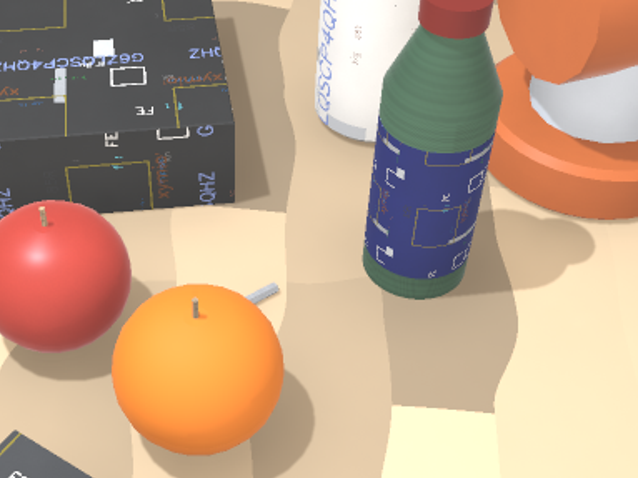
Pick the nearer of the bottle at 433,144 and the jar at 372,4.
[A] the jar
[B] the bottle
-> B
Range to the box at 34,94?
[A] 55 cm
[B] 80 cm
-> A
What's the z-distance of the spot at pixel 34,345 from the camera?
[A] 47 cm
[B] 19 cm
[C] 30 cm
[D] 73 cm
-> A
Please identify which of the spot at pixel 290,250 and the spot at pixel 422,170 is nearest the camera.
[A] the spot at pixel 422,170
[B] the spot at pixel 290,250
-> A
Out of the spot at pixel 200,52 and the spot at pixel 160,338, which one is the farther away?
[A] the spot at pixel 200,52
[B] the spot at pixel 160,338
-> A
